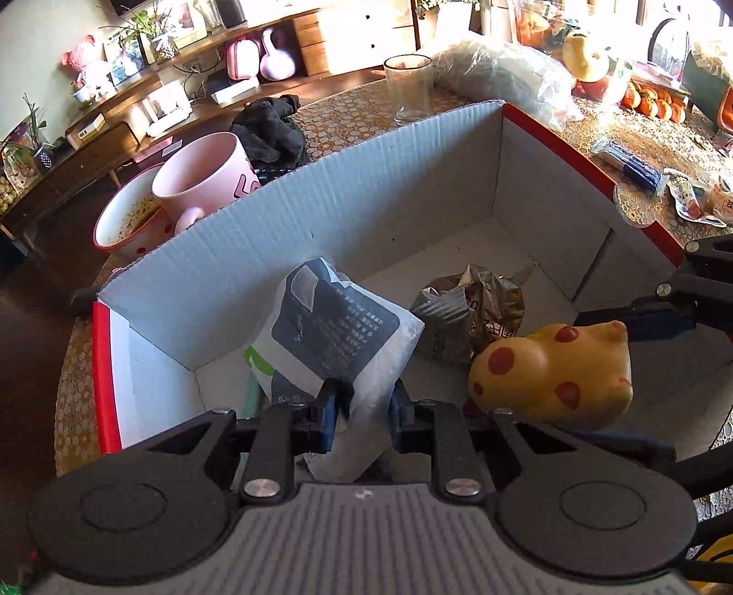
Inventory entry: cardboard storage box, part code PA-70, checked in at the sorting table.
1. Say the depth of the spotted bowl at (123, 224). Tell me briefly.
Somewhere near 12.2 in.
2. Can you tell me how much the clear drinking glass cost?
I can't tell what the glass cost just from looking at it.
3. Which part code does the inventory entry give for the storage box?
Part code PA-70.
4. Guess how far the dark cloth at (270, 127) is from the lens. Tell me briefly.
Maybe 13.0 in.
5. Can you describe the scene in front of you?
I'm looking into an open cardboard box on a table, with a packet, a crumpled wrapper and a spotted toy-like object inside it. Around the box are cups, a clear plastic bag and some small wrapped items. A wooden shelf unit with assorted ornaments stands in the background.
6. Is the blue wrapped bar at (628, 163) at a shallower depth than the open cardboard box at (367, 183)? (Y/N)
N
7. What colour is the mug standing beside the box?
The mug is pink.
